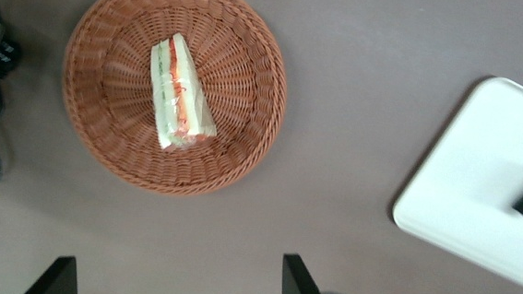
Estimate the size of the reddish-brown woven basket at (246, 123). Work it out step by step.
Actual size ≈ 29.7 cm
Opposite edges: (94, 3), (255, 164)
Size in the image = √((255 - 94)² + (164 - 3)²) = 228 px
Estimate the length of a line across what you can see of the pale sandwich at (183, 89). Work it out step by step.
Actual size ≈ 6.2 cm
Opposite edges: (153, 99), (200, 84)
Size in the image = √((200 - 153)² + (99 - 84)²) = 49 px
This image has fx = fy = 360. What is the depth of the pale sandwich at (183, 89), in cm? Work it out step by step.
Distance = focal length · actual size / size in the image = 360 · 6.2 / 49 = 45.6 cm
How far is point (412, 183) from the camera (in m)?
0.550
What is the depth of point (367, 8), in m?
0.488
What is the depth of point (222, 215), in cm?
57.6
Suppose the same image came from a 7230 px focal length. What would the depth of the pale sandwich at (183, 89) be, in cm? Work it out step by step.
Distance = focal length · actual size / size in the image = 7230 · 6.2 / 49 = 914.8 cm
